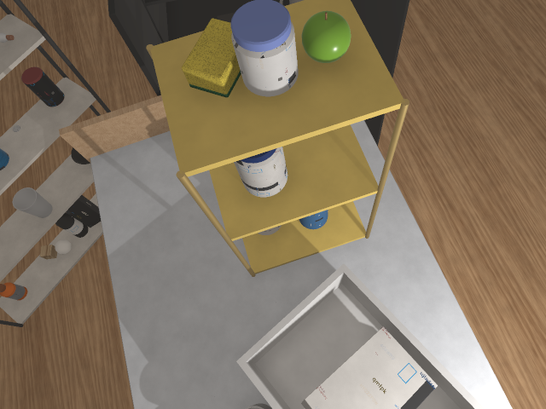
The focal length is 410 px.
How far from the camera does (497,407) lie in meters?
0.85

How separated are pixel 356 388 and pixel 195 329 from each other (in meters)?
0.40

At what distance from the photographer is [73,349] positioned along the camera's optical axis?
1.62 meters

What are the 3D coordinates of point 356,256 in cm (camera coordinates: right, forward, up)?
(20.6, 101.1, -13.0)

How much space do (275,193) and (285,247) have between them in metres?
0.28

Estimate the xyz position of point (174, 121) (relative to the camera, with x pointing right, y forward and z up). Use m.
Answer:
(-0.130, 0.552, 0.110)

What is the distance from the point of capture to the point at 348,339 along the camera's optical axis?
0.94 metres

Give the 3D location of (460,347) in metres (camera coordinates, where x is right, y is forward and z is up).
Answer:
(0.419, 0.903, -0.320)

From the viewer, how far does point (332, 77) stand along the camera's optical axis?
55.0cm

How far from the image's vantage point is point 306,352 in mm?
937

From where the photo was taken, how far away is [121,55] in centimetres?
218.3

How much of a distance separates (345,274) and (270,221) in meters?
0.23

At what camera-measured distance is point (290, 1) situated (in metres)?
1.33

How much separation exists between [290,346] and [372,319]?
19.9 cm

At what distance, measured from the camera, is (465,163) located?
171.9 centimetres

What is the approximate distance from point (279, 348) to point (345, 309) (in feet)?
0.58

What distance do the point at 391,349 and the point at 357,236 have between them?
0.949ft

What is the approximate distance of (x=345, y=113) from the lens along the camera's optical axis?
525 mm
